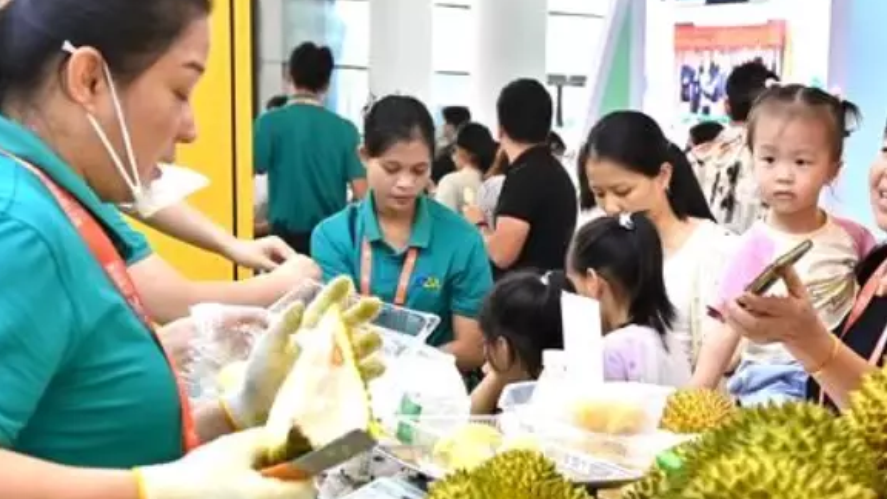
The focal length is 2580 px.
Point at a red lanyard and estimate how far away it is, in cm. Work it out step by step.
Location: (117, 281)
Edges: (0, 148), (196, 447)
Size in the image = sqrt((196 - 0)^2 + (447 - 148)^2) = 358 px
Actual size: about 35.3 cm
Distance = focal length * actual size / size in the image = 2580 * 35.3 / 358 = 254.4 cm
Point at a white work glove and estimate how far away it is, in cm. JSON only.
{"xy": [216, 492], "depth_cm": 243.8}
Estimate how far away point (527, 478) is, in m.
2.838
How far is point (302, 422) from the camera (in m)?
2.560
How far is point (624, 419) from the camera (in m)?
3.669
